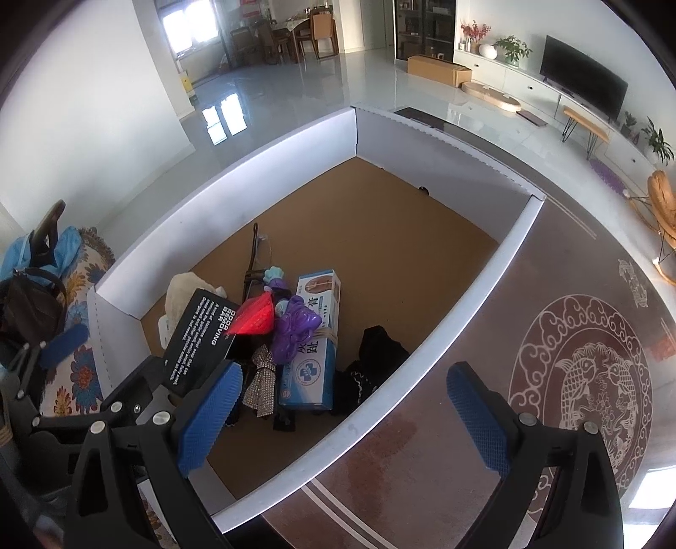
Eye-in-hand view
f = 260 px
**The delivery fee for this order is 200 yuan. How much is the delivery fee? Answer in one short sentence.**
The delivery fee is 200 yuan.

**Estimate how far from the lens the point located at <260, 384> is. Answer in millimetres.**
188 millimeters

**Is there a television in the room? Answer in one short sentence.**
Yes, there is a television in the room.

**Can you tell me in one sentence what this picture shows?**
A gripper with blue pads is held over a large open white-sided box containing a pile of assorted items, in a bright home with a shiny floor.

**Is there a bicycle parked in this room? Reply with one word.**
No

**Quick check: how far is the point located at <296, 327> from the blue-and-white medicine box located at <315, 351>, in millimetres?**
23 millimeters

